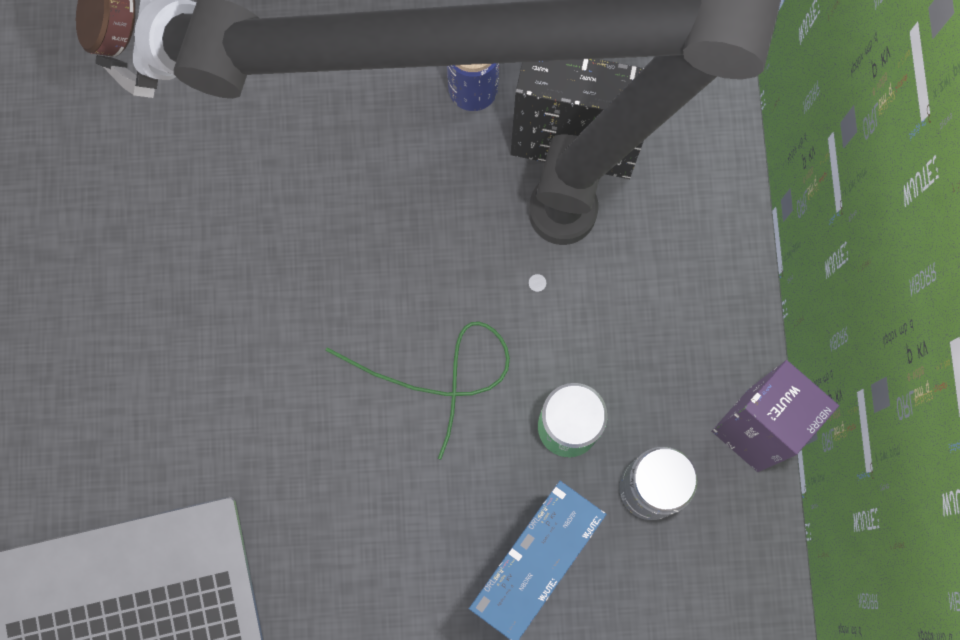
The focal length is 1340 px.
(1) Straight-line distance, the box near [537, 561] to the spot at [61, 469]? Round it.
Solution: The estimated distance from the spot at [61, 469] to the box near [537, 561] is 0.6 m.
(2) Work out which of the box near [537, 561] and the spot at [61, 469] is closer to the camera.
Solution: Of the box near [537, 561] and the spot at [61, 469], the camera is closer to the box near [537, 561].
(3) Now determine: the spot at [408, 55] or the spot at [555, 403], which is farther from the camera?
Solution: Ranking the spot at [408, 55] and the spot at [555, 403] by depth, the farther comes out as the spot at [555, 403].
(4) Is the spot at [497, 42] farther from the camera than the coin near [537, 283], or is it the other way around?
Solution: From the camera's viewpoint, the farther of the spot at [497, 42] and the coin near [537, 283] is the coin near [537, 283].
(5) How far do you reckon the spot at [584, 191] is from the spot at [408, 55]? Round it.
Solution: The distance from the spot at [584, 191] to the spot at [408, 55] is 0.4 m.
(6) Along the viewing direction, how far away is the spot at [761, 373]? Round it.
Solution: In this image, the depth of the spot at [761, 373] is roughly 1.6 m.
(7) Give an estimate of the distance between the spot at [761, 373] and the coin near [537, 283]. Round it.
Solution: Between the spot at [761, 373] and the coin near [537, 283], the distance is 0.3 m.
